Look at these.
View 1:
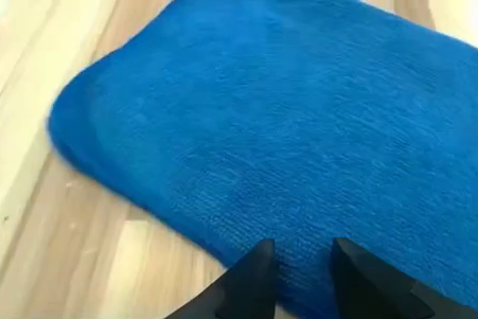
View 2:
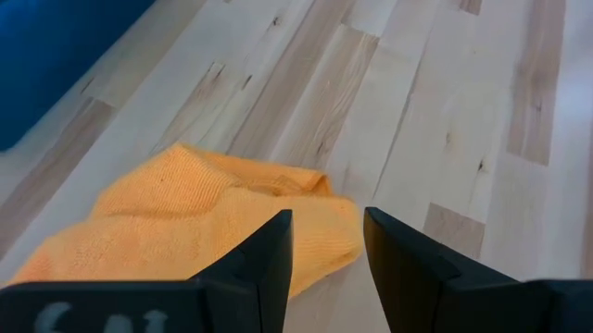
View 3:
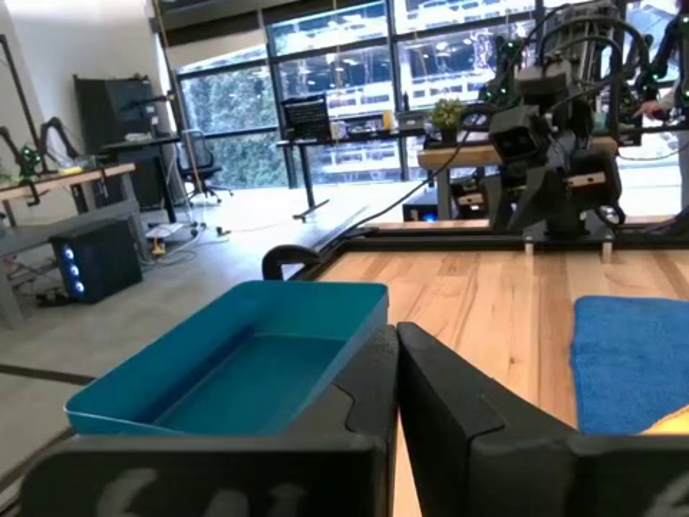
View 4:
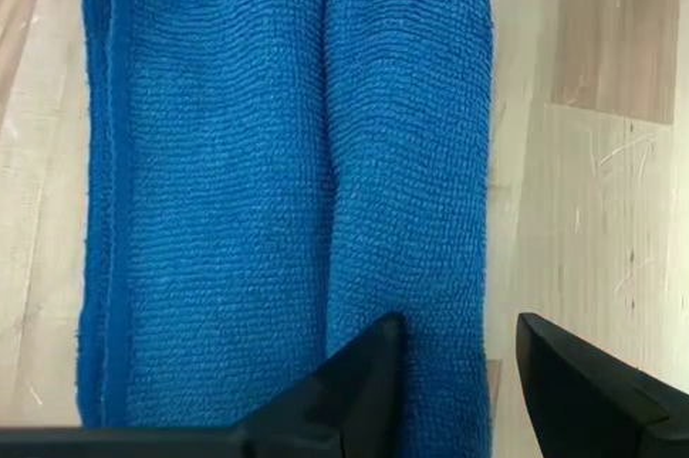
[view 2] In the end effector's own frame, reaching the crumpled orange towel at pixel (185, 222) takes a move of 0.076 m to the left, 0.032 m down and 0.055 m forward.
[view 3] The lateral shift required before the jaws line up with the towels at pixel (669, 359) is 0.271 m to the right.
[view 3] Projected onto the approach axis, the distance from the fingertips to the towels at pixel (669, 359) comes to 0.257 m.
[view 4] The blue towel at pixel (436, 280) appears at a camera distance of 0.102 m.
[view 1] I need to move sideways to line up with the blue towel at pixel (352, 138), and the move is 0.022 m to the right.
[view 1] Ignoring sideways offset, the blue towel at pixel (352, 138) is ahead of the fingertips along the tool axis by 0.034 m.
